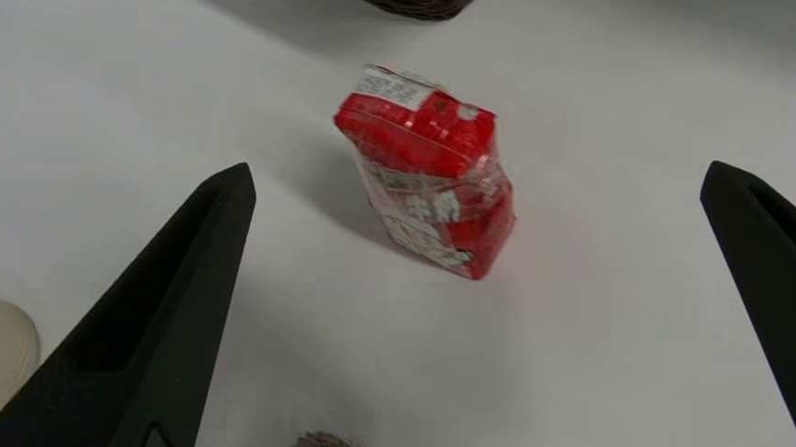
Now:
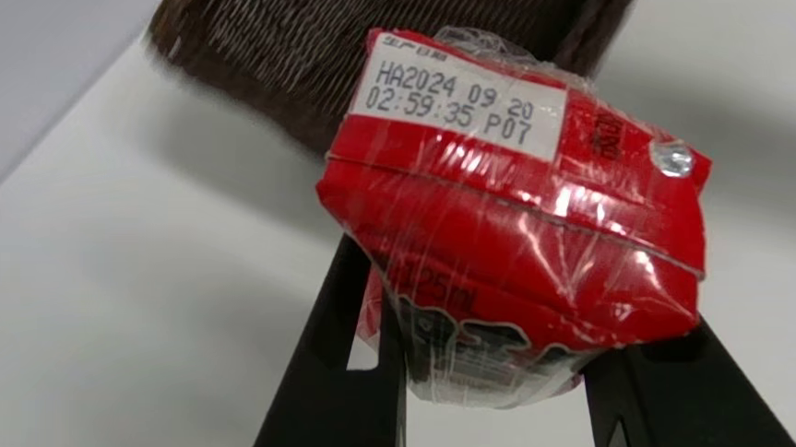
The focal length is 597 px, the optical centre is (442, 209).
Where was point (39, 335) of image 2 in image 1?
[19, 116]
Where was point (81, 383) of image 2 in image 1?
[52, 160]
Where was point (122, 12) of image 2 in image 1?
out of view
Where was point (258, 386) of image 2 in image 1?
[213, 172]
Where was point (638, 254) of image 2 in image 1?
moved
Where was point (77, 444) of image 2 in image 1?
[42, 211]
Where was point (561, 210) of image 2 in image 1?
moved
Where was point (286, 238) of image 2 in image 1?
[260, 42]
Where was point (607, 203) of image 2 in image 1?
moved
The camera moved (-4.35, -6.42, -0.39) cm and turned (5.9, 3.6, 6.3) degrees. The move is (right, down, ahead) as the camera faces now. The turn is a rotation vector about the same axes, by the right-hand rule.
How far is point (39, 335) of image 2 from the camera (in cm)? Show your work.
Same point in image 1: (19, 116)
Lens distortion: small
Corrected for the turn = (19, 116) rotated by (-5.9, -3.6, -6.3) degrees = (-41, 226)
Shift in y = 226 − 335 = -109 px
Pixels from centre = 226 − 209 = 17 px
Depth = (focal length × move down − pixels from centre × move ahead) ÷ shift = (597 × (-6.42) − 17 × (-0.39)) ÷ (-109) = (-3832.74 − (-6.63)) ÷ (-109) = -3826.11 ÷ (-109) = 35.1 cm
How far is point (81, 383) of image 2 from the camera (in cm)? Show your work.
Same point in image 1: (52, 160)
Lens distortion: small
Corrected for the turn = (52, 160) rotated by (-5.9, -3.6, -6.3) degrees = (-4, 268)
Shift in y = 268 − 383 = -115 px
Pixels from centre = 268 − 209 = 59 px
Depth = (focal length × move down − pixels from centre × move ahead) ÷ shift = (597 × (-6.42) − 59 × (-0.39)) ÷ (-115) = (-3832.74 − (-23.01)) ÷ (-115) = -3809.73 ÷ (-115) = 33.1 cm
